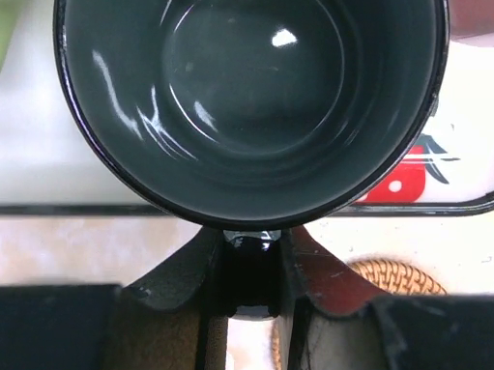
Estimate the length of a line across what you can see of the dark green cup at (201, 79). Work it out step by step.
Actual span ≈ 9.0 cm
Edge pixels: (61, 79), (440, 79)
Apparent span = 440 - 61 = 379 px
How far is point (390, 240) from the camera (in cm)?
20.9
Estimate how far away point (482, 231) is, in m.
0.210
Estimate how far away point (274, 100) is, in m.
0.134
